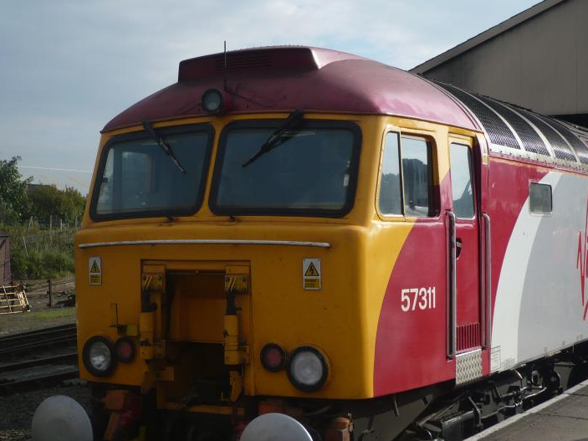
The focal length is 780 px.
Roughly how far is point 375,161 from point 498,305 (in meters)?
2.05

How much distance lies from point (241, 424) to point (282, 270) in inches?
40.9

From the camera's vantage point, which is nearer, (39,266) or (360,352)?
(360,352)

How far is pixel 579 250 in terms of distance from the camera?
27.2ft

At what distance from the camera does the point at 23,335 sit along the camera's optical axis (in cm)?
1690

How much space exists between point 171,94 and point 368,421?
281 cm

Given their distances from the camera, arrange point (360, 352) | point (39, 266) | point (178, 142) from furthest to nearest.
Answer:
1. point (39, 266)
2. point (178, 142)
3. point (360, 352)

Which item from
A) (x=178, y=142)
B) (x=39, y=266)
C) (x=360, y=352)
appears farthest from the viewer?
(x=39, y=266)

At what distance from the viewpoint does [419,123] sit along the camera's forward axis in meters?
5.50

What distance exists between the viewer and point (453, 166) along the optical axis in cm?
583

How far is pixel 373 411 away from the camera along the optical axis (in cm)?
515

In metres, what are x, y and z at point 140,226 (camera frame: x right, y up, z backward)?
(-1.08, -0.04, -5.46)

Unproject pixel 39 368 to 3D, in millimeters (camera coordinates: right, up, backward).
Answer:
(-3927, -2286, -12026)

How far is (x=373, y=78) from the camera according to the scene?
5580 millimetres

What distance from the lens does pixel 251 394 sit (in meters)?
5.05

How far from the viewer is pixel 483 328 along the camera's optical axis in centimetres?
618

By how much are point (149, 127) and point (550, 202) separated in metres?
3.96

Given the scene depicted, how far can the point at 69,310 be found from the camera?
81.2 ft

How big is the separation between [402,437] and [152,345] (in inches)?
78.5

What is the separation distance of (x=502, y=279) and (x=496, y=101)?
2408 millimetres

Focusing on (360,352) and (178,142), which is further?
(178,142)

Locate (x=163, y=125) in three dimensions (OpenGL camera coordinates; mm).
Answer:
(-961, 702, -5766)

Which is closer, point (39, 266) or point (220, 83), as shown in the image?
point (220, 83)
